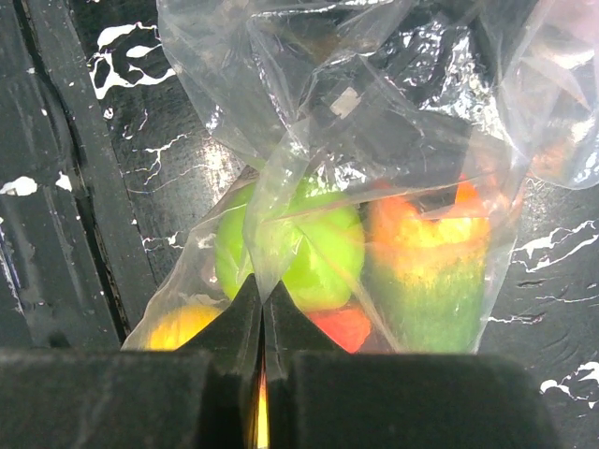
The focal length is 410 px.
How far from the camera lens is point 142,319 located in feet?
0.889

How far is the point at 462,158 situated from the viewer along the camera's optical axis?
24.3cm

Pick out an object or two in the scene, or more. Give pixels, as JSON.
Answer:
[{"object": "apple", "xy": [297, 248]}]

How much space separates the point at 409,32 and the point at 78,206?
0.770 ft

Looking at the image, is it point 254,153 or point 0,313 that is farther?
point 0,313

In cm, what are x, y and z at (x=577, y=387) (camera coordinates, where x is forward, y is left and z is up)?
(26.5, -17.4, -10.2)

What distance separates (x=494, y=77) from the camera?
0.239 metres

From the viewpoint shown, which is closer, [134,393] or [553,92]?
[134,393]

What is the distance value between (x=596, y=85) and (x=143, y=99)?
26.1cm

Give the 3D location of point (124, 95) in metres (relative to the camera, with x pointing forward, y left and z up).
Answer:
(0.248, 0.110, 0.081)

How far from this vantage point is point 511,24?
0.232m

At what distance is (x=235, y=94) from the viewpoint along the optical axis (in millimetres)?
242

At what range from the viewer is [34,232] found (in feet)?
0.870

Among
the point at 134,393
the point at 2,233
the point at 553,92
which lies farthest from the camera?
the point at 2,233

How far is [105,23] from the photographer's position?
242 millimetres

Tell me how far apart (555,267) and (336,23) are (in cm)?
19.6

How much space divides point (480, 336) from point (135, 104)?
26.2 cm

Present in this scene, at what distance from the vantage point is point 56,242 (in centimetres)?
26.6
